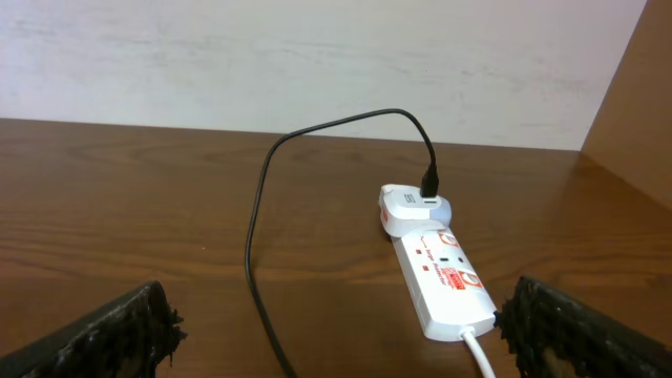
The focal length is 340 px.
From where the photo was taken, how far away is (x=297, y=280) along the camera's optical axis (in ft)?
1.051

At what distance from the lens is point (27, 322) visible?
0.857 ft

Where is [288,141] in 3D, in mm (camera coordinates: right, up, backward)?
(-77, 80, -589)

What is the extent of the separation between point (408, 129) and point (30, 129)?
2.092 feet

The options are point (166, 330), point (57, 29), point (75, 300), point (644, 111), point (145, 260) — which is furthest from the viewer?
point (644, 111)

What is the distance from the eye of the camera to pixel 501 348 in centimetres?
27.4

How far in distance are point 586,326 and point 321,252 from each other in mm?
298

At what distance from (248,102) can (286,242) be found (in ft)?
1.035

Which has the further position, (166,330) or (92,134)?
(92,134)

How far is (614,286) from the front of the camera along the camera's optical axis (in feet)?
1.146

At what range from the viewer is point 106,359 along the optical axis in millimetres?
68

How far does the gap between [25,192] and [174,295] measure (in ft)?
0.889

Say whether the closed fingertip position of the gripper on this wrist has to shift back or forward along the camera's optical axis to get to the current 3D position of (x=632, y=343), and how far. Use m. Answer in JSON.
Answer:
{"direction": "back", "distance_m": 0.036}

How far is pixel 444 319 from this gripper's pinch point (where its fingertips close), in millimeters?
205

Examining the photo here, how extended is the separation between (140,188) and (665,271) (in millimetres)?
624

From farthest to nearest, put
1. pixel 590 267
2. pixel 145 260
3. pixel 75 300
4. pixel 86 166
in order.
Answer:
1. pixel 86 166
2. pixel 590 267
3. pixel 145 260
4. pixel 75 300

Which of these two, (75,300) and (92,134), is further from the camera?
(92,134)

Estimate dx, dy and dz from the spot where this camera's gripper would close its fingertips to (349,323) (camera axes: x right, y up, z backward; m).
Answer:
(0.014, -0.079, -0.188)

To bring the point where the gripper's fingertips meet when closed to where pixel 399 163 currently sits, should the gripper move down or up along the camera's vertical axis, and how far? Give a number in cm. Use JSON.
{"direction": "up", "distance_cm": 7.4}

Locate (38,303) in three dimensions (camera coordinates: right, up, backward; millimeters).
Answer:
(-241, -95, -276)

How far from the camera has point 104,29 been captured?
20.24 inches

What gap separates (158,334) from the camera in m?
0.086

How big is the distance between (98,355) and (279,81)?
54.9 cm

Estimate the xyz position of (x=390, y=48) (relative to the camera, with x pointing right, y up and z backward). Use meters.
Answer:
(0.093, 0.227, -0.556)

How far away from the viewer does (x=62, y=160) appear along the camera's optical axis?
1.560ft

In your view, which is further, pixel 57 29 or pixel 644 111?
pixel 644 111

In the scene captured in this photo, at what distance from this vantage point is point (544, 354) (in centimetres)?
8.3
